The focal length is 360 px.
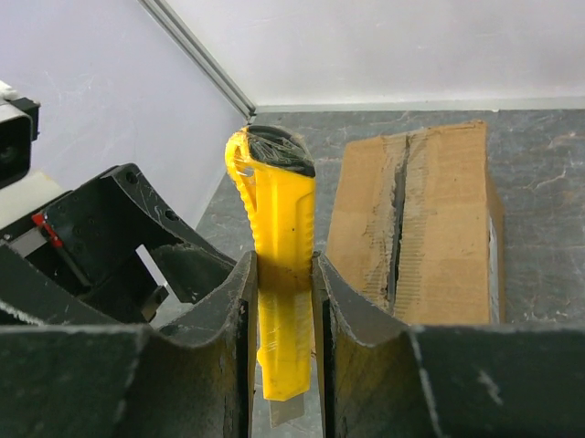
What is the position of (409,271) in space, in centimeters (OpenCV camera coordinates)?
(10.7, 4.7, 32.1)

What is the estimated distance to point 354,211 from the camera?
380mm

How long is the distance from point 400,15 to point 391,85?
14.1cm

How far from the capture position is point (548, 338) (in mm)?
34

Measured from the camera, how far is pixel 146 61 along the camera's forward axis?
0.707 meters

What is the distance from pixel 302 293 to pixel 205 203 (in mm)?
692

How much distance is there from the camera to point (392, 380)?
0.044 m

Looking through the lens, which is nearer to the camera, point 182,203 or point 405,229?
point 405,229

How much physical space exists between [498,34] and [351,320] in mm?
550

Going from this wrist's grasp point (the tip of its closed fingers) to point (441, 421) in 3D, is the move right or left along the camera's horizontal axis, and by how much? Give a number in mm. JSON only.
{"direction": "right", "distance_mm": 16}

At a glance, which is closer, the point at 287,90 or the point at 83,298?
the point at 83,298

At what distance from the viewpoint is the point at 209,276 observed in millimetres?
221

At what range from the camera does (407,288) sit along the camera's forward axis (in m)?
0.315

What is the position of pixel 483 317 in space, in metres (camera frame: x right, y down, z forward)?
(0.149, 0.076, 0.275)

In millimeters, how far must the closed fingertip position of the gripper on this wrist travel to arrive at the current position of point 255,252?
14

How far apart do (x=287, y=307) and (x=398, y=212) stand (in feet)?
0.770

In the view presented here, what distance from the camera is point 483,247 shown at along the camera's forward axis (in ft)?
0.970

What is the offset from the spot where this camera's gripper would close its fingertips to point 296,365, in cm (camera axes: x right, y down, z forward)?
(0.5, 4.8, 1.2)

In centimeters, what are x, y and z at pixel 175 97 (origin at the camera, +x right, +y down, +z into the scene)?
(-25.0, -26.5, 76.9)

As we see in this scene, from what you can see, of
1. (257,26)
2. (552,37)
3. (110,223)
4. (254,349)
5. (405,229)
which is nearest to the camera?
(254,349)

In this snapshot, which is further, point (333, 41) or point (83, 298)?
point (333, 41)

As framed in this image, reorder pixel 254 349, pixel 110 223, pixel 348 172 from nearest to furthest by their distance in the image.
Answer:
pixel 254 349 → pixel 110 223 → pixel 348 172

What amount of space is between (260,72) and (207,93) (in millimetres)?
143

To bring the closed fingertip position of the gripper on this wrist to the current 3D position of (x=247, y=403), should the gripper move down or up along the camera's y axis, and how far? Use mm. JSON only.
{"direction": "down", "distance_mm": 33}

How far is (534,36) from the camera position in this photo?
0.461 m

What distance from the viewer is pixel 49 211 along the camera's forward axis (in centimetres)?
18.2

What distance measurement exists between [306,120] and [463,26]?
346 millimetres
